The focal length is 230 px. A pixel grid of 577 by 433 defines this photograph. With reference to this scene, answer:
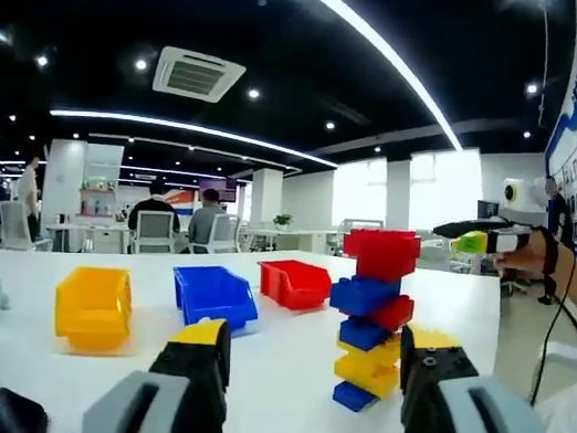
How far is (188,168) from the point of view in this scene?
5544 mm

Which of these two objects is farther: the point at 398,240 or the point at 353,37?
the point at 353,37

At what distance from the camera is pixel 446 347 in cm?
6.6

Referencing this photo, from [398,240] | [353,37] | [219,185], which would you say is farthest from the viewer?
[219,185]

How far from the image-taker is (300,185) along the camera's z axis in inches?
255.21

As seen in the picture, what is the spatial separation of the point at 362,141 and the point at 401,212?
170.9 cm

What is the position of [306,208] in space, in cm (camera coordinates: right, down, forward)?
(48.5, -21.8, 621.0)

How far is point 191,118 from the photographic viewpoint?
12.112 feet

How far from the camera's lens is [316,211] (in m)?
5.968

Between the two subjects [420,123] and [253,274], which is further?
[420,123]

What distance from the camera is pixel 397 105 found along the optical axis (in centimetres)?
309.7

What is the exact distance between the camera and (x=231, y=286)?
42.3cm

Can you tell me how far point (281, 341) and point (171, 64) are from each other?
2599mm

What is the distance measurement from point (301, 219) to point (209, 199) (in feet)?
12.506

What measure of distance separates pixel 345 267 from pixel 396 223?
413.5cm

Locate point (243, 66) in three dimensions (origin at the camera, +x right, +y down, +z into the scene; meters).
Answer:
(-0.488, -1.528, 2.011)

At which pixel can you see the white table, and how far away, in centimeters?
[281,377], 22.5 centimeters

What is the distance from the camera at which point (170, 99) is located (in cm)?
293.4
